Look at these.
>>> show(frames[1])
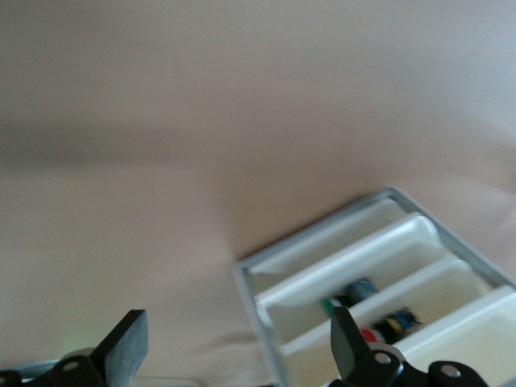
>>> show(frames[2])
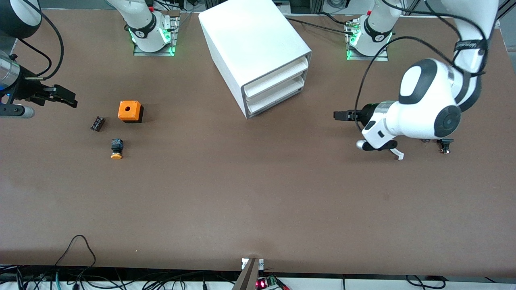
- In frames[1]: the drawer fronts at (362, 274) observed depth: 45.6 cm.
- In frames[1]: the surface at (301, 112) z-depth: 36.8 cm.
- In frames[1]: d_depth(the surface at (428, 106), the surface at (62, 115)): 12.9 cm.
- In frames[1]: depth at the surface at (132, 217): 38.1 cm.
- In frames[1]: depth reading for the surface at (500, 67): 41.9 cm.
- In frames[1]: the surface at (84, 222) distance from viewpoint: 36.5 cm.
